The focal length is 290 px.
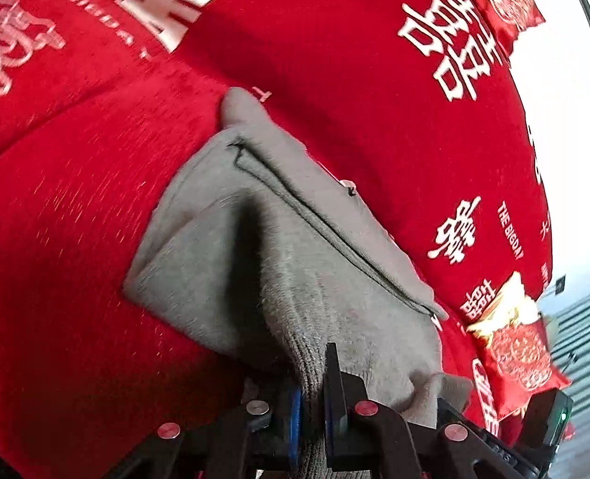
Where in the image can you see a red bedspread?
[56, 239]

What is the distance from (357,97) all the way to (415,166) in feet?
0.615

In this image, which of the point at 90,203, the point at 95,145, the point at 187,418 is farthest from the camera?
the point at 95,145

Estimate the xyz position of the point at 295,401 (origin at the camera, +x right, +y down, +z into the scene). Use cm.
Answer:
(0.0, 5.1, 8.1)

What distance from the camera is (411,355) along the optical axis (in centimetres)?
28.1

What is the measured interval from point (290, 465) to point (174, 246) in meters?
0.104

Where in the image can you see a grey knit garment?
(274, 248)

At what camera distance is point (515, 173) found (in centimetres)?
62.7

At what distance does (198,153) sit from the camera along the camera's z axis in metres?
0.181

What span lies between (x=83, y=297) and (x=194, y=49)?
1.496 feet

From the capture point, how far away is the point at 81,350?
0.089 m

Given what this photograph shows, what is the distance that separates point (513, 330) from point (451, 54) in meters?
0.988

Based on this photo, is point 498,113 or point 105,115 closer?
point 105,115

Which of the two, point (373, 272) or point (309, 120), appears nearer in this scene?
point (373, 272)

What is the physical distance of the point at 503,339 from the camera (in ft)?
2.704

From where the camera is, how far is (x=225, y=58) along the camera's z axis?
399 millimetres

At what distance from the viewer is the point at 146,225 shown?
0.478 ft

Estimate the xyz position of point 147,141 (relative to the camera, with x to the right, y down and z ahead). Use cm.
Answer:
(-11.2, -7.7, 19.0)

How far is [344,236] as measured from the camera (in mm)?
283
